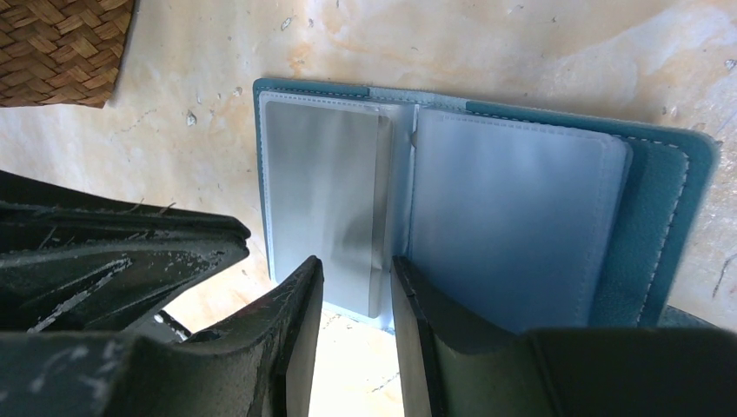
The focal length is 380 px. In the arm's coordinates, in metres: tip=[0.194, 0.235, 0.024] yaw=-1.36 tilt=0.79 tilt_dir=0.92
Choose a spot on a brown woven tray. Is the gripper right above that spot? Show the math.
Brown woven tray: pixel (63, 35)
Spot straight below the gripper: (361, 260)
Gap right in the picture: about -0.159 m
Gap up in the picture: about 0.090 m
Picture right, in the arm's axes = (cos(yaw), sin(yaw)) = (cos(-1.36), sin(-1.36)) = (0.209, -0.978)
Picture up, in the arm's axes = (-sin(yaw), cos(yaw)) = (0.978, 0.209)
Move = gap right * picture right + gap up * picture up = -0.159 * (0.209, -0.978) + 0.090 * (0.978, 0.209) = (0.055, 0.174) m
Goal = tip + move = (0.194, 0.235) + (0.055, 0.174) = (0.249, 0.409) m
Distance to move = sqrt(0.055^2 + 0.174^2) = 0.182 m
Lined up (within 0.02 m)? 0.182 >= 0.02, so no
